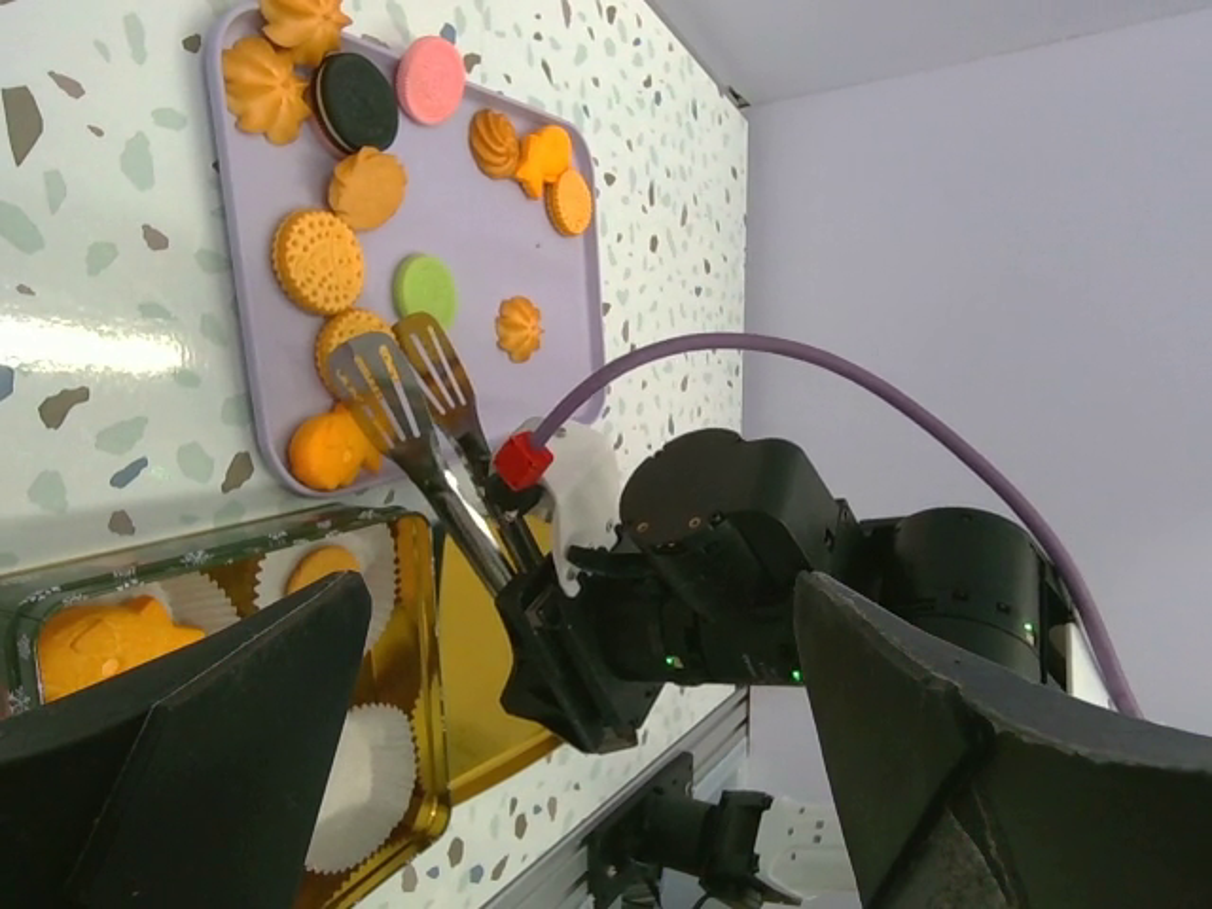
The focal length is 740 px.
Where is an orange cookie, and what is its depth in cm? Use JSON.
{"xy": [317, 250], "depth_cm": 34.3}
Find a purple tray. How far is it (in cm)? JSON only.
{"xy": [495, 235], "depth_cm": 47.4}
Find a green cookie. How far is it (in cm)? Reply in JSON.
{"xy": [423, 288], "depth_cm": 41.1}
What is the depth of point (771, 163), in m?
0.93
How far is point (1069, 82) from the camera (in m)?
0.77
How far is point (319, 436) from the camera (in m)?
0.34
